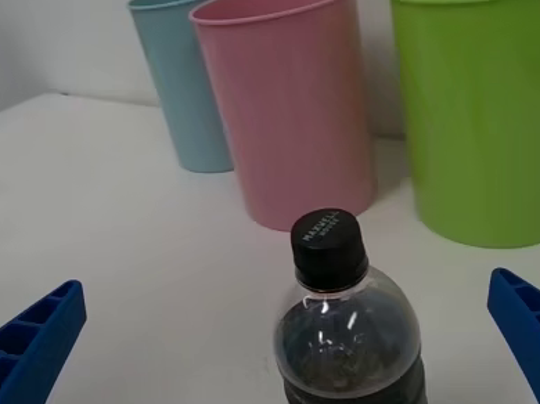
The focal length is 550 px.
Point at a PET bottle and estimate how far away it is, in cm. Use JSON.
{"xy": [356, 381], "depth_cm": 22.6}
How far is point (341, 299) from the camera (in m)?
0.23
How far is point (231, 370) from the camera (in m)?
0.40
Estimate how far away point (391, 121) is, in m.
0.69
